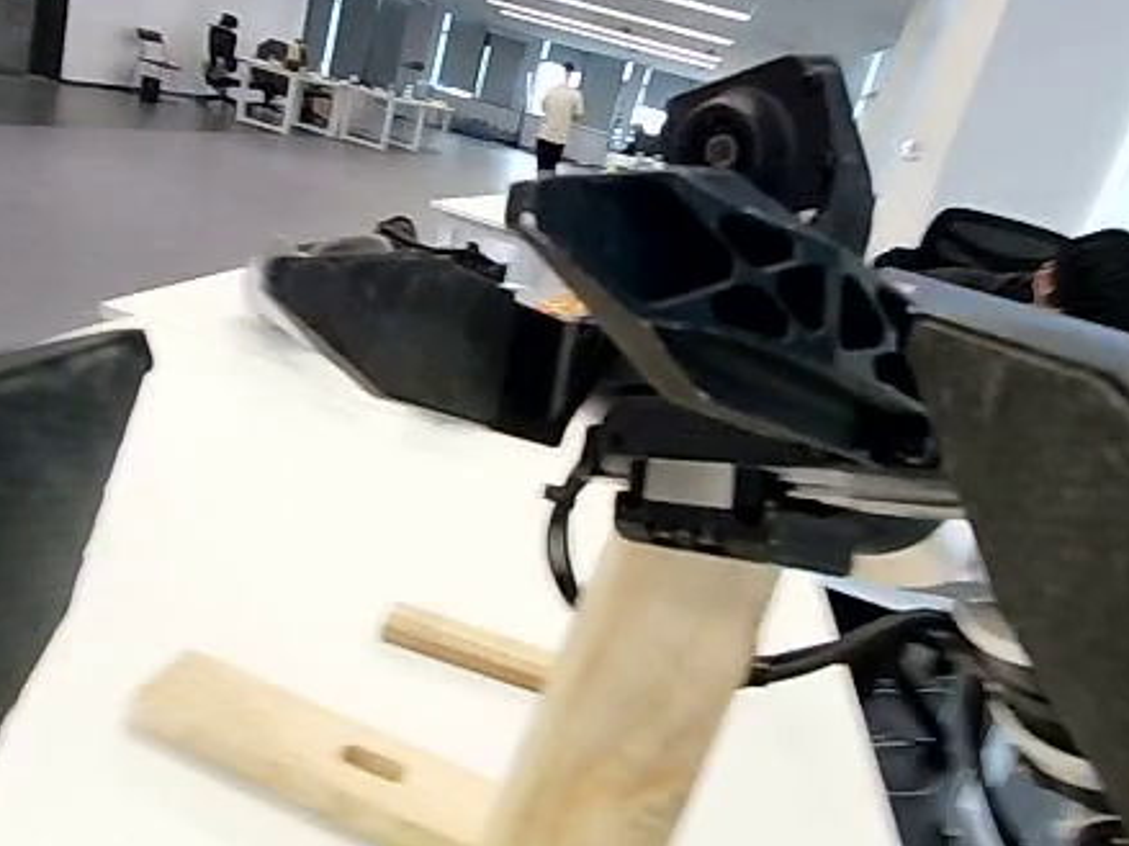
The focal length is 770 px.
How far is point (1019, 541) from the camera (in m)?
0.07
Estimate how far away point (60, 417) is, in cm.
6.6
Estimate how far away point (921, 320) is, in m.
0.09
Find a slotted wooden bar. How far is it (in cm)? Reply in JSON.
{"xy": [294, 757], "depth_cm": 32.0}
